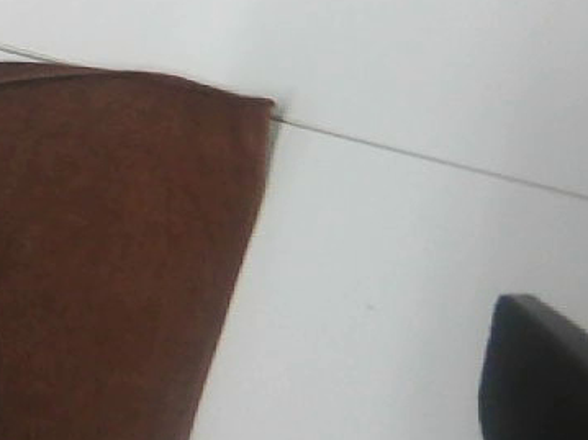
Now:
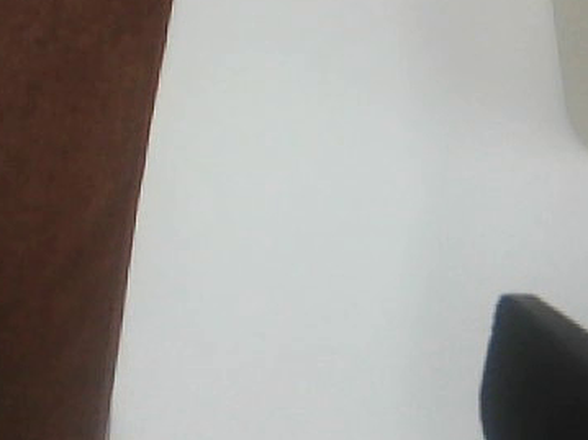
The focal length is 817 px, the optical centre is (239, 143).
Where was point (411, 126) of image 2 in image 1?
out of view
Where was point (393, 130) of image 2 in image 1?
out of view
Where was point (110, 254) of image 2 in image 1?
out of view
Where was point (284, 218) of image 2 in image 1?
out of view
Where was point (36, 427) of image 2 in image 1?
out of view
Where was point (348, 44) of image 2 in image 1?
out of view
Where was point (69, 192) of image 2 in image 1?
out of view
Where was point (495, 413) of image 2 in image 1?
on the gripper
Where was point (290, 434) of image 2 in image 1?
out of view
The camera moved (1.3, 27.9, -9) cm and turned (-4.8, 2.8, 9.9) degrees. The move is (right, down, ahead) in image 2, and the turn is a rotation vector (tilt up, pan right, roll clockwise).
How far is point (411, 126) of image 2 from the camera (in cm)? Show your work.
In image 1: out of view, so can't triangulate
Estimated depth: about 45.9 cm
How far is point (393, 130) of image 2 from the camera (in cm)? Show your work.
In image 1: out of view, so can't triangulate
Estimated depth: about 45.9 cm
